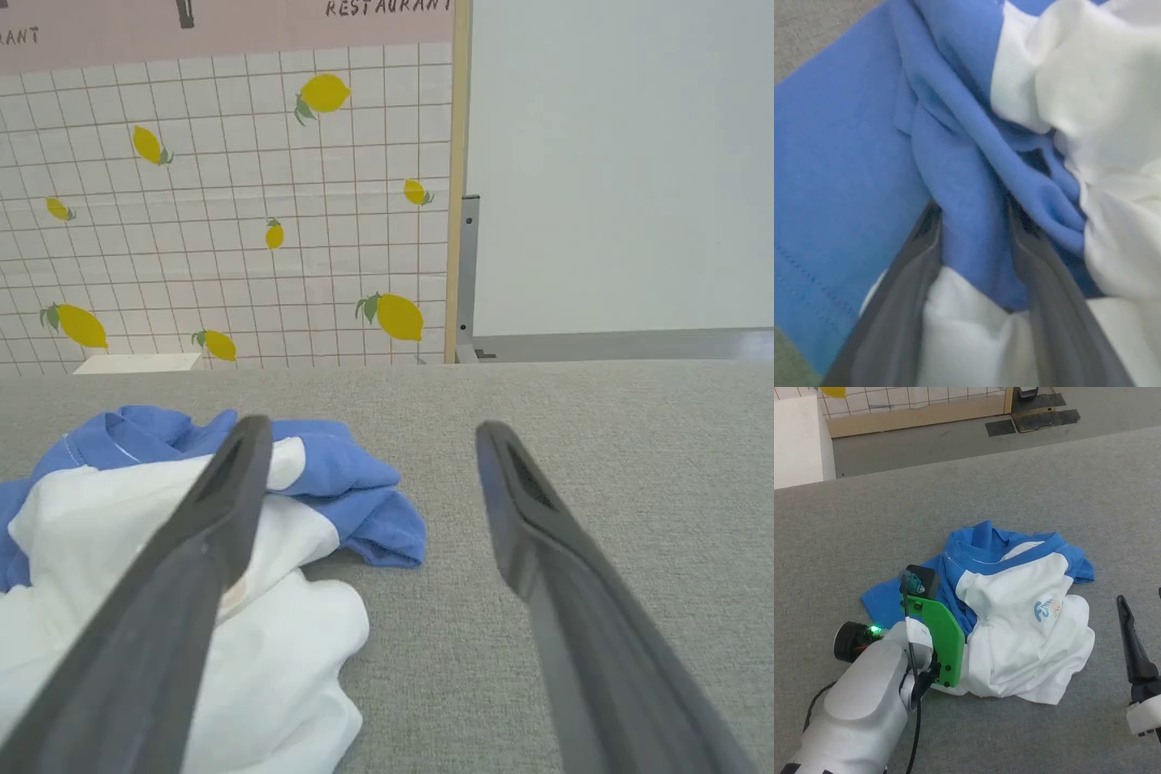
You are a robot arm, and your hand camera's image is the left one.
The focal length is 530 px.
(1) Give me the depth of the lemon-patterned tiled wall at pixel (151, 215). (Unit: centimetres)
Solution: 84.7 cm
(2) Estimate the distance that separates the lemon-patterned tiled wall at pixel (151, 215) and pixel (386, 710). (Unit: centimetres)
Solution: 86.3 cm
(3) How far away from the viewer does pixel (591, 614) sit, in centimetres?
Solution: 6.9 cm
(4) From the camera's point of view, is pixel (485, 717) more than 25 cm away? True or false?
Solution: false
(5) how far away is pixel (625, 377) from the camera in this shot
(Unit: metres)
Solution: 0.421 m
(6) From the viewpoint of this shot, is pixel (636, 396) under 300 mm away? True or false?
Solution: false
